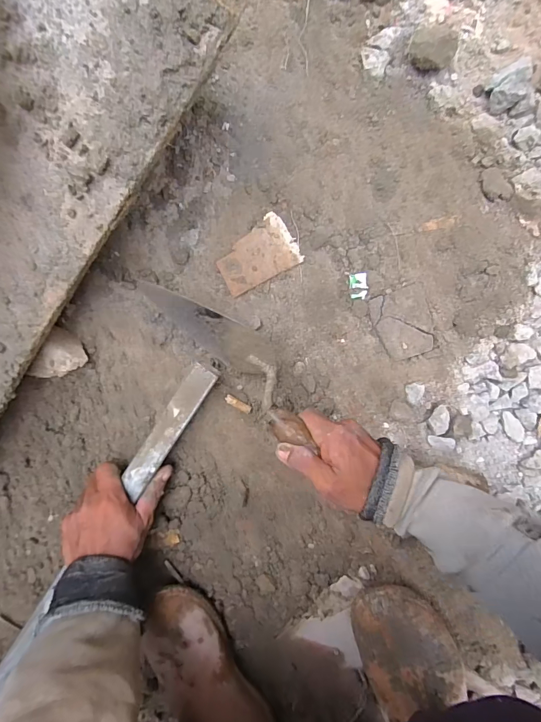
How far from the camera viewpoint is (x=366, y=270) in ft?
1.494

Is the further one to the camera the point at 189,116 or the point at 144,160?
the point at 189,116

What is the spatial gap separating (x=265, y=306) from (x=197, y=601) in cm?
36.2

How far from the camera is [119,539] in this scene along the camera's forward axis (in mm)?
407

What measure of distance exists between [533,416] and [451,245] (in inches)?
8.30

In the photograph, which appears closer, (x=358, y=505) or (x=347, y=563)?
(x=358, y=505)

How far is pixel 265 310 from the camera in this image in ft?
1.532

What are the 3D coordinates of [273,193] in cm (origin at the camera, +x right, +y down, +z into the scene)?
(0.3, -19.8, 45.8)

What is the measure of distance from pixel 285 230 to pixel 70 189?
0.734ft

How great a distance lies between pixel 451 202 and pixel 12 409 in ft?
1.858

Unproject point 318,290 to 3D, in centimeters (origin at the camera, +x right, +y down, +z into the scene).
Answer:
(5.7, -8.3, 46.1)

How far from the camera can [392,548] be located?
46.1 centimetres

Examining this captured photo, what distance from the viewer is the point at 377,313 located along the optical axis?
0.447 meters

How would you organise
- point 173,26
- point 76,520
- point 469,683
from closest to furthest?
point 173,26
point 76,520
point 469,683

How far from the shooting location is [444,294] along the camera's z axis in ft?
1.413

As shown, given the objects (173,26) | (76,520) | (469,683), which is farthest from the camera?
(469,683)

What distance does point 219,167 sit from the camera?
456mm

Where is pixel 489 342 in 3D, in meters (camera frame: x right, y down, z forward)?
(0.243, -0.021, 0.430)

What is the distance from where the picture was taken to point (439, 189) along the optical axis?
42.4 cm

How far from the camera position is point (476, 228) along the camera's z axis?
16.49 inches

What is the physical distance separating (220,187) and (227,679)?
569 mm

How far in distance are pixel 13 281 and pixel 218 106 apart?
29.3 cm
